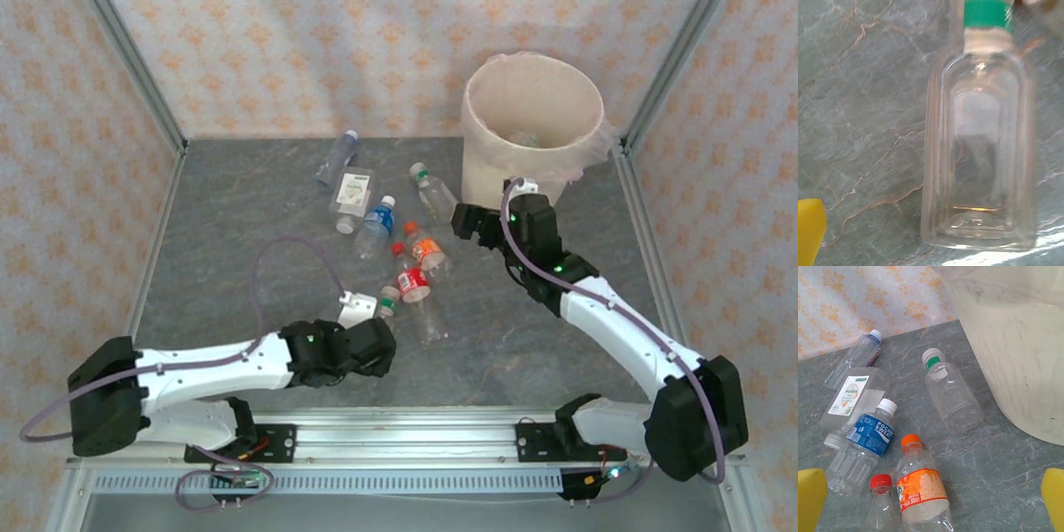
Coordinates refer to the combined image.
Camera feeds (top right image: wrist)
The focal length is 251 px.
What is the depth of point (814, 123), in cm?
18.1
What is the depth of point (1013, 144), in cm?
17.4
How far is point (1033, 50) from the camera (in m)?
0.184
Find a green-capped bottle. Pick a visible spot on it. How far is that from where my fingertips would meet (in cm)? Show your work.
Where the fingertips would meet: at (948, 211), depth ≈ 9.4 cm
Green-capped bottle: at (980, 157), depth ≈ 17.4 cm
Ahead = object depth - fingertip depth = 17.4 - 9.4 = 8.0 cm
Right of the fingertips ≈ 2.3 cm
Down from the fingertips ≈ -0.8 cm
Total distance = √(ahead² + right² + down²) = √(8.0² + 2.3² + (-0.8)²) = 8.4 cm
